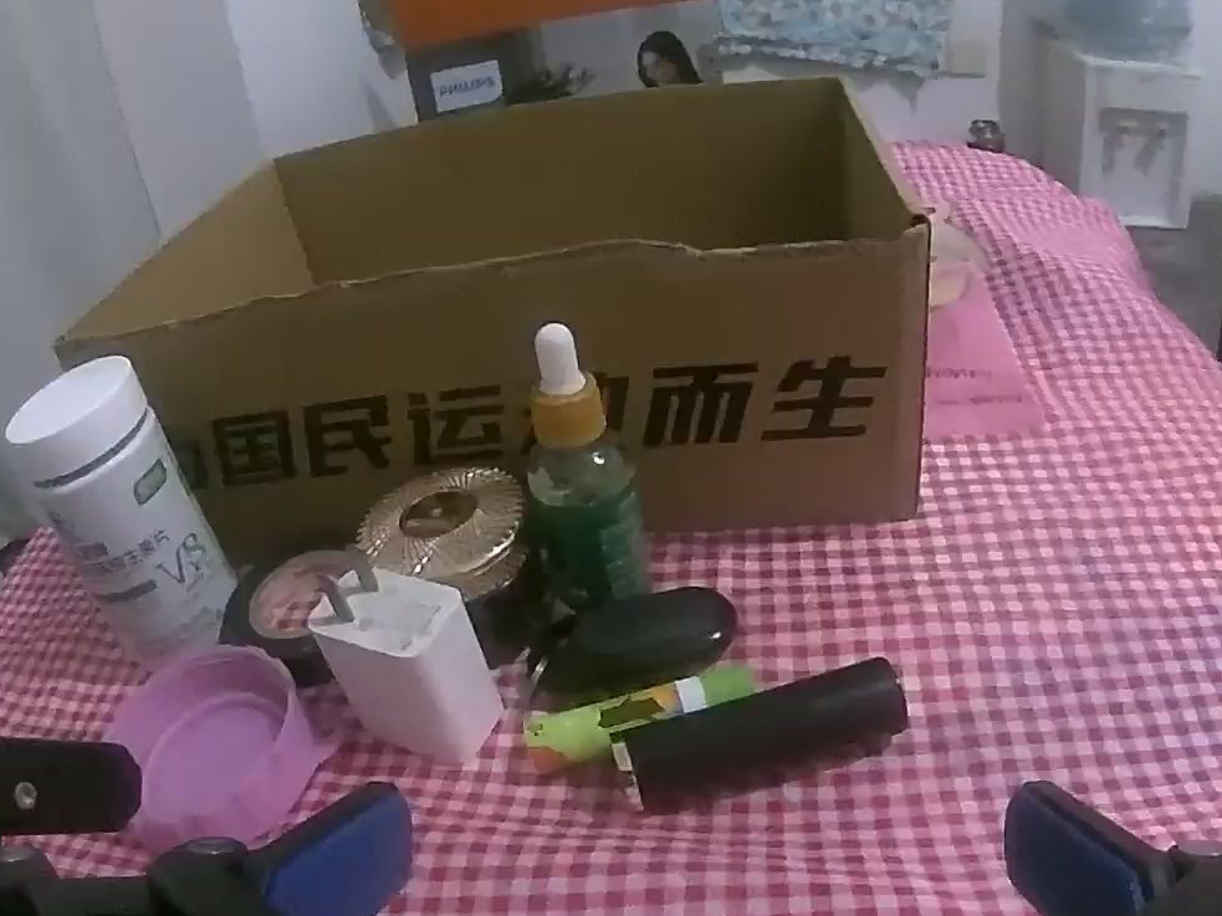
Q1. distance from the white bottle at pixel (x=93, y=454) to the white charger at pixel (x=397, y=639)?
A1. ~12.0 centimeters

Q2. Length of the white charger (longest side)?
A2. ~6.5 centimeters

Q3. Where along the depth axis is the cardboard box at pixel (x=328, y=341), counting from the camera?
A3. ~26.6 centimeters

